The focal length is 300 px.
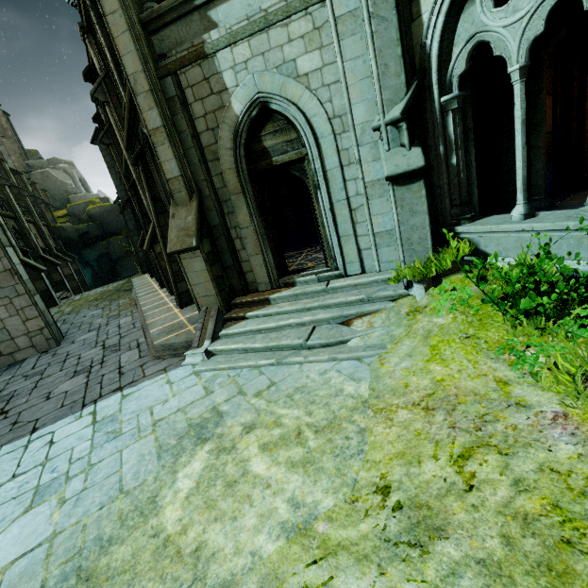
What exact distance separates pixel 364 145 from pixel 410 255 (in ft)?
7.48

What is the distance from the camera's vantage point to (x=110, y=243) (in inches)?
1585

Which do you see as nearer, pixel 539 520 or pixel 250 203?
pixel 539 520

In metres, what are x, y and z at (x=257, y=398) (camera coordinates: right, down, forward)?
(-0.57, 1.63, 4.68)

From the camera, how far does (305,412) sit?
4.10 metres

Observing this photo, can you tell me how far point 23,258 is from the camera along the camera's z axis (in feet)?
62.5

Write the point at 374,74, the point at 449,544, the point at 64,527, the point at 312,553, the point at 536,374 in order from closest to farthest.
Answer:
the point at 449,544 < the point at 312,553 < the point at 536,374 < the point at 64,527 < the point at 374,74

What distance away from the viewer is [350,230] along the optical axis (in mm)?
6500

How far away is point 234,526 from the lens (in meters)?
2.88

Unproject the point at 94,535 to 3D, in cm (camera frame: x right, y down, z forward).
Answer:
(-212, 257, 319)

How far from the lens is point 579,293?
11.9 ft

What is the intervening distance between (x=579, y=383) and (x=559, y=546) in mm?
1529

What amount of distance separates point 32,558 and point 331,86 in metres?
7.88

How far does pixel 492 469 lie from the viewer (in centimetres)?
229

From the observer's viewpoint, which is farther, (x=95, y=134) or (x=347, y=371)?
(x=95, y=134)

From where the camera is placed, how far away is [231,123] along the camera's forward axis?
6.28 meters

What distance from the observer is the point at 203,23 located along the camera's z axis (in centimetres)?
595

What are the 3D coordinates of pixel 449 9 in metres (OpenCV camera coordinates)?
(2.35, -4.29, 4.59)

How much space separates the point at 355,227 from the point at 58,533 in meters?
6.49

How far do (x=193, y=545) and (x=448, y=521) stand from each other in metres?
2.28

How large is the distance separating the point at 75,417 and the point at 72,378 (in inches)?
90.9

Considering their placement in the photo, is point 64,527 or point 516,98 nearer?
point 64,527

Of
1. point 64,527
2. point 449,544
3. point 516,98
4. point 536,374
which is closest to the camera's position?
point 449,544
